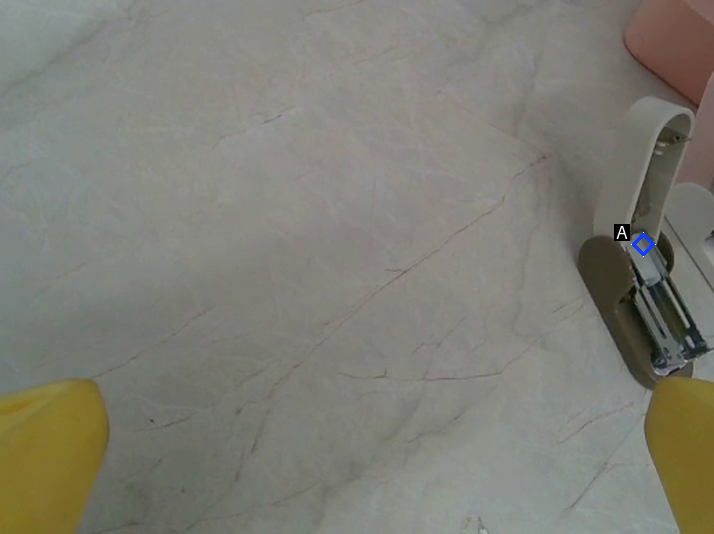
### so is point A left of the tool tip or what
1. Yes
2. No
2. No

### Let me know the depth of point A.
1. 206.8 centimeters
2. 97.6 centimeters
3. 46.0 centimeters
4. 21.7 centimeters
4. 21.7 centimeters

